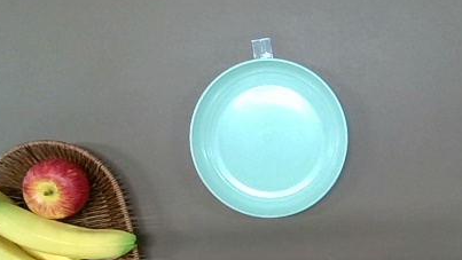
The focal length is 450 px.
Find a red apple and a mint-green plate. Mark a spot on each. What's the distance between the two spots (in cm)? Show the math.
Red apple: pixel (55, 186), depth ~ 53.3 cm
Mint-green plate: pixel (267, 126), depth ~ 56.8 cm
Offset across the image ~ 26.6 cm
Depth offset = 56.8 - 53.3 = 3.5 cm
Straight-line distance = sqrt(offset across the image**2 + depth offset**2) = sqrt(26.6**2 + 3.5**2) = 26.8 cm
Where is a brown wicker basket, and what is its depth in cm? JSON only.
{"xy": [104, 211], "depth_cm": 58.9}
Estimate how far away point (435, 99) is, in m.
0.56
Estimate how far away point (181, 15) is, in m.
0.56
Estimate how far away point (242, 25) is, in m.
0.56
